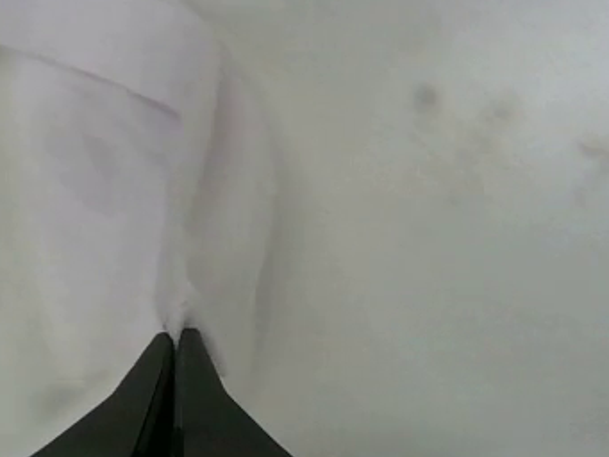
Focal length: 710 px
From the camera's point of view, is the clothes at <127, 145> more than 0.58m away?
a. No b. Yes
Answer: a.
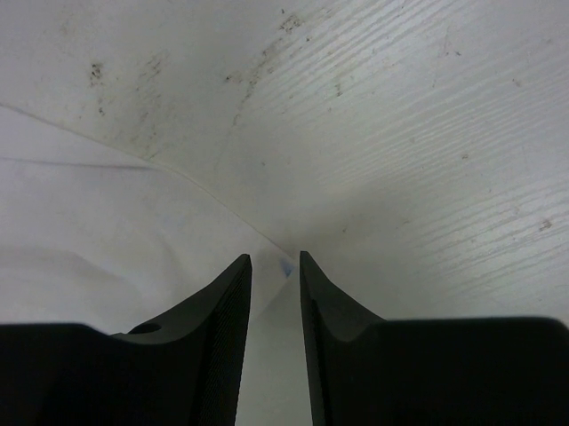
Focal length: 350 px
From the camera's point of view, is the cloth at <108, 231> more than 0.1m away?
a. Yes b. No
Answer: a.
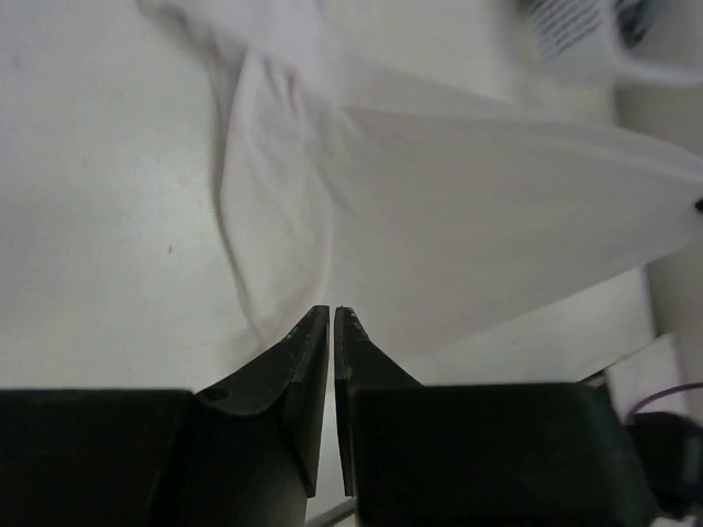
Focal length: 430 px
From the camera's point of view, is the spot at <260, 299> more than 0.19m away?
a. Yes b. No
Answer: a.
